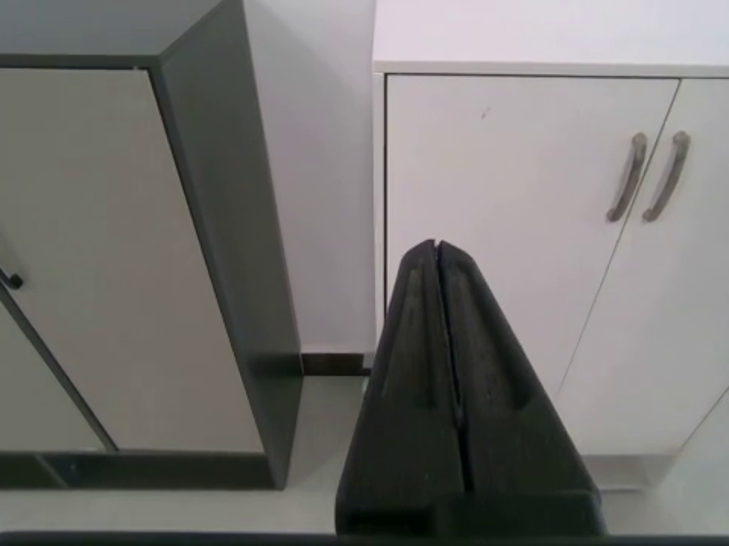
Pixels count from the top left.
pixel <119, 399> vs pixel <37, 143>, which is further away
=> Pixel <119, 399>
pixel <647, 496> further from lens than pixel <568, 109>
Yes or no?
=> Yes
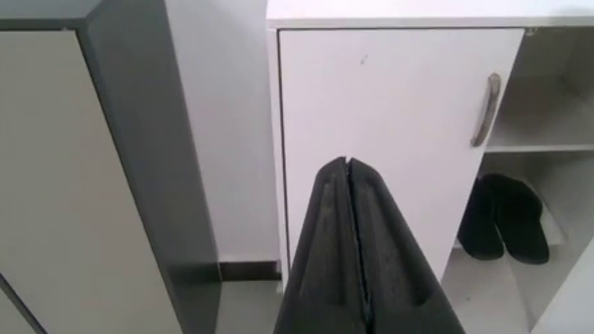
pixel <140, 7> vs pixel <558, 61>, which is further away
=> Pixel <558, 61>
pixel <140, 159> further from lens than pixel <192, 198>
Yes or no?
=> No
